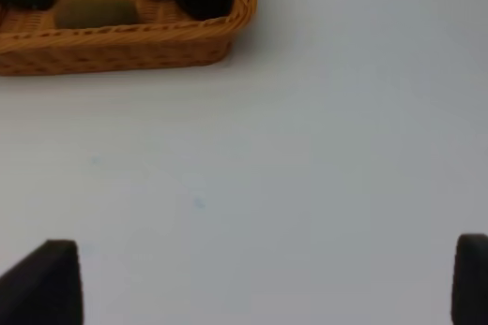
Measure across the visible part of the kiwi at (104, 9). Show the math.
Physical size: about 7.8 cm
Endpoints: (55, 13), (135, 7)
Apparent size = sqrt((135 - 55)^2 + (13 - 7)^2) = 80 px
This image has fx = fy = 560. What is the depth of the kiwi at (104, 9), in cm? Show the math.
Depth = focal length * physical size / apparent size = 560 * 7.8 / 80 = 54.6 cm
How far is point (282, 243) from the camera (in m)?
0.418
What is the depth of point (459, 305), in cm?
11.6
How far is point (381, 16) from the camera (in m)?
0.592
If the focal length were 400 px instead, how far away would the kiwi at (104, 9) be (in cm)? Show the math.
Depth = focal length * physical size / apparent size = 400 * 7.8 / 80 = 39.0 cm
